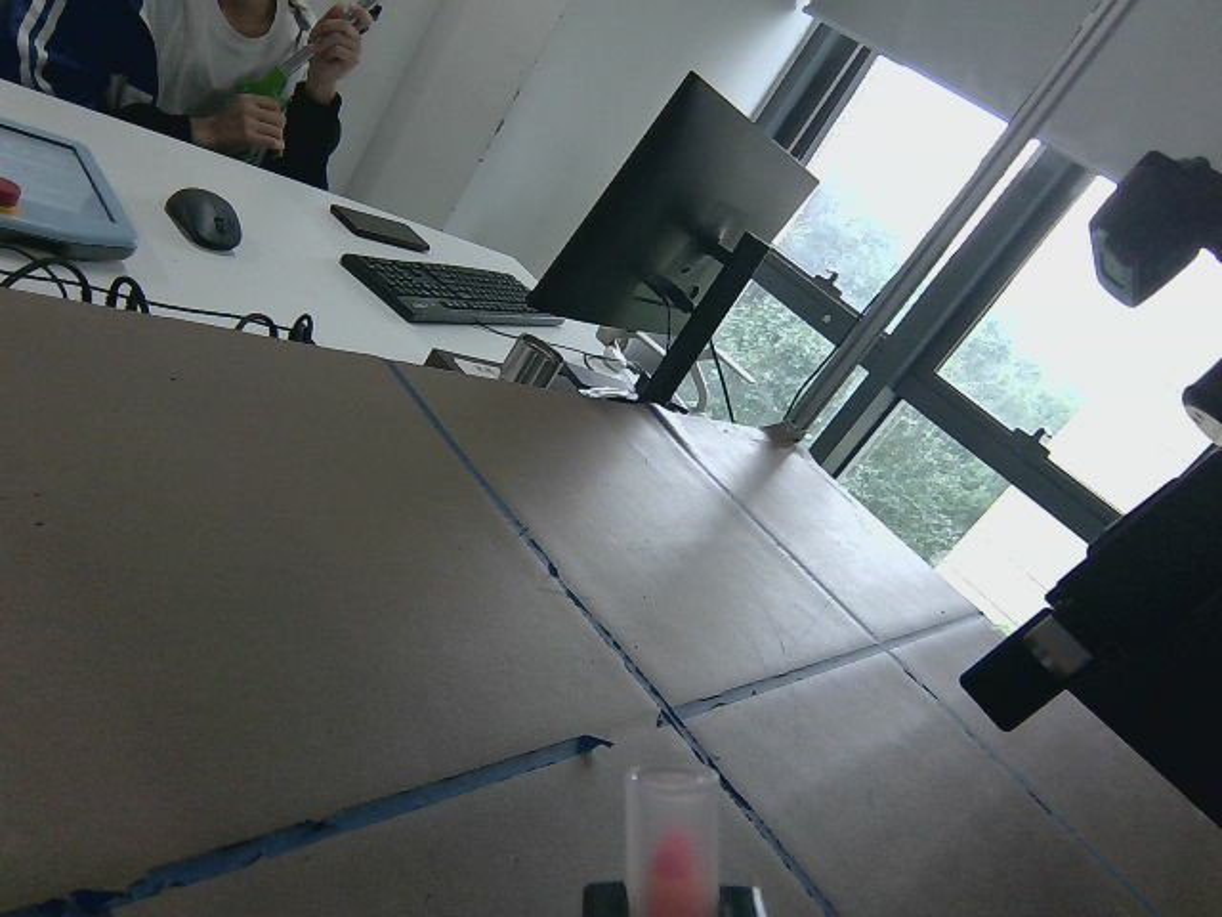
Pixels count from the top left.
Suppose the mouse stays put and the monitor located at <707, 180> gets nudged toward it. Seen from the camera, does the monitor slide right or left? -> Left
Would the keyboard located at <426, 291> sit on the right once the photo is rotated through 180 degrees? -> Yes
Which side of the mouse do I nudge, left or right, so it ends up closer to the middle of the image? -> Left
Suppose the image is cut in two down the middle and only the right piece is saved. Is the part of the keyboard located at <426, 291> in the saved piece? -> No
